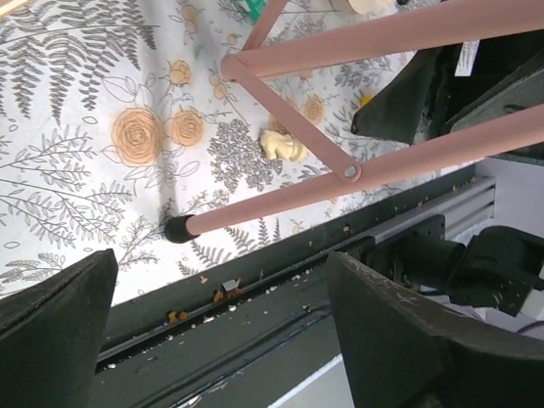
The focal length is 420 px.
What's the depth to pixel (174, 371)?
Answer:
329 mm
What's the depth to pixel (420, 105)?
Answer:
282 mm
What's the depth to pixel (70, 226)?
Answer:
256 mm
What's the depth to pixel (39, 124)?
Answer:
235 mm
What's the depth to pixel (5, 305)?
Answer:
86 mm
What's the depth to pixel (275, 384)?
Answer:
416 mm
